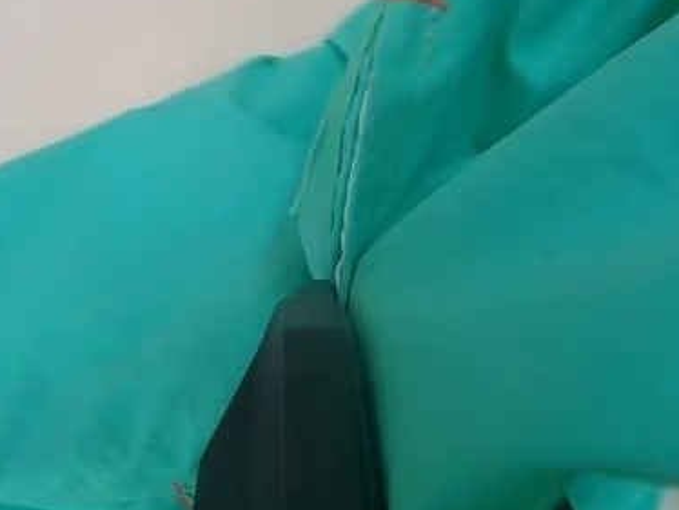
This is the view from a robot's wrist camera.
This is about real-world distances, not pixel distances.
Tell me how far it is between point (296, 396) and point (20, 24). 22.2 centimeters
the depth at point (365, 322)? 7.9 centimeters
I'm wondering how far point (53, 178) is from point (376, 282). 12.5 centimeters
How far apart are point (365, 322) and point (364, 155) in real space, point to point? 2.4 centimeters
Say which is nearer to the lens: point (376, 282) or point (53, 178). point (376, 282)
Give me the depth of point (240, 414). 6.8 centimeters
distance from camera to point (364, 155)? 9.2 centimeters
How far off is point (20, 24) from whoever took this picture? 23.7 centimeters
